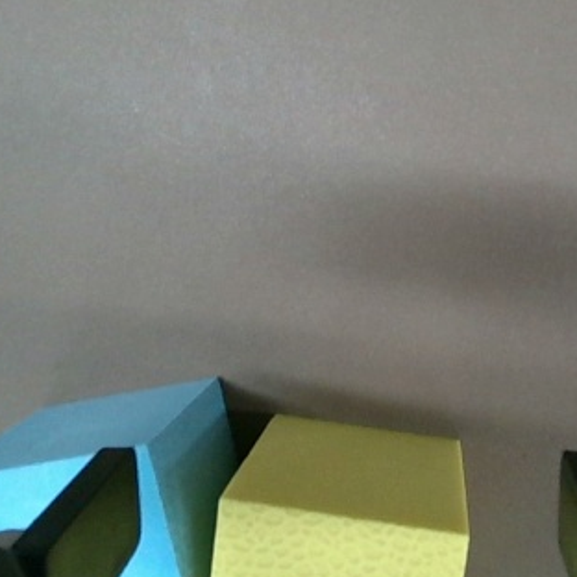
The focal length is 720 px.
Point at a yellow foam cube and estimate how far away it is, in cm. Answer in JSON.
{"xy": [341, 524], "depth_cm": 16.9}
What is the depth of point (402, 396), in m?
0.229
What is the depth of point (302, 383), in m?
0.230
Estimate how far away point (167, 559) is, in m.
0.171
